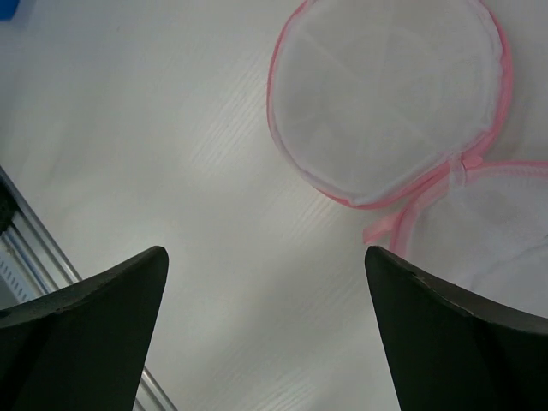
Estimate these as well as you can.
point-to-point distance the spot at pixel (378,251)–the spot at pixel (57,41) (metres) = 0.443
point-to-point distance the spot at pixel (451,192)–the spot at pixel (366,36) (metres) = 0.127
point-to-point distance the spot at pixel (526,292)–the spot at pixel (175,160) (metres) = 0.308
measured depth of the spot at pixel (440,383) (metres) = 0.085
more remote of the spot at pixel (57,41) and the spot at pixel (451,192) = spot at pixel (57,41)
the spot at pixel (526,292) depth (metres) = 0.222
